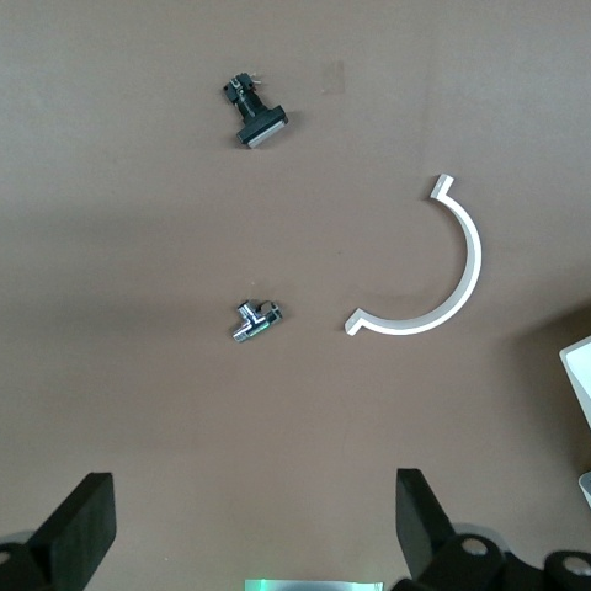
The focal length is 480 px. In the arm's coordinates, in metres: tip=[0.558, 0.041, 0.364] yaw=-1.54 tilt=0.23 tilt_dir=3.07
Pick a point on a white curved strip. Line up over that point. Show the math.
White curved strip: pixel (362, 319)
Spot straight below the gripper: (285, 251)
Gap right in the picture ≈ 0.082 m
Gap up in the picture ≈ -0.073 m
Picture right, in the arm's axes = (cos(yaw), sin(yaw)) = (cos(-1.54), sin(-1.54)) = (0.031, -1.000)
Picture up, in the arm's axes = (-sin(yaw), cos(yaw)) = (1.000, 0.031)
Move = gap right · picture right + gap up · picture up = 0.082 · (0.031, -1.000) + (-0.073) · (1.000, 0.031) = (-0.070, -0.084) m
Target = tip + move = (0.558, 0.041) + (-0.070, -0.084) = (0.488, -0.043) m
Distance to move = √((-0.070)² + (-0.084)²) = 0.109 m
Lined up already (within 0.02 m)? 0.109 ≥ 0.02, so no
